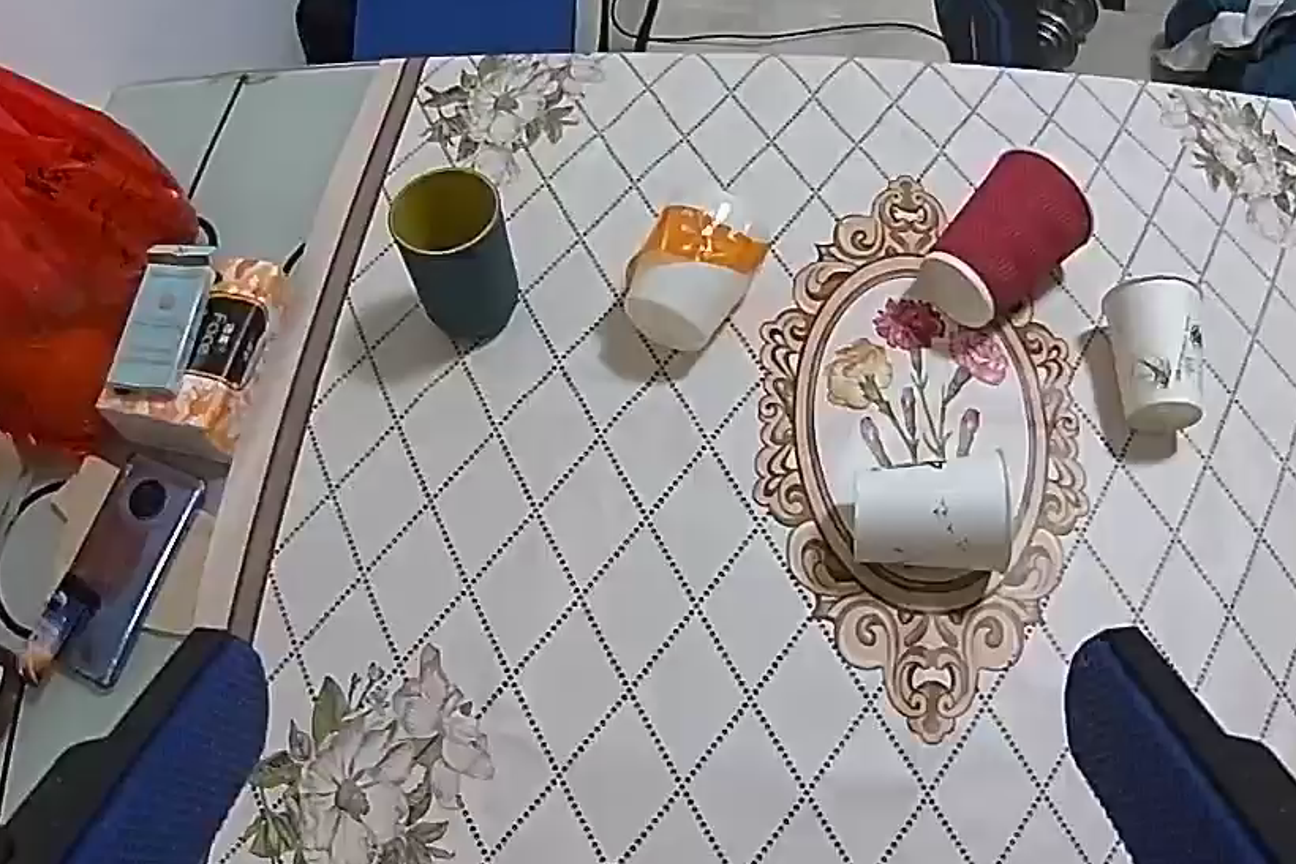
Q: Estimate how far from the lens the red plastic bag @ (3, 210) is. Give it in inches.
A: 20.8 in
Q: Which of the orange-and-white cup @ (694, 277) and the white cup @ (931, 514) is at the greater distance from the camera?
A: the orange-and-white cup
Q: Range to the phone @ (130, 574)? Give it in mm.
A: 549 mm
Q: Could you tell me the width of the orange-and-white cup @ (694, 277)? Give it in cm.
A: 7.2 cm
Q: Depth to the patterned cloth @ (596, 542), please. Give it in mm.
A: 565 mm
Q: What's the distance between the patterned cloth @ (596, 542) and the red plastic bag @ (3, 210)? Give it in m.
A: 0.445 m
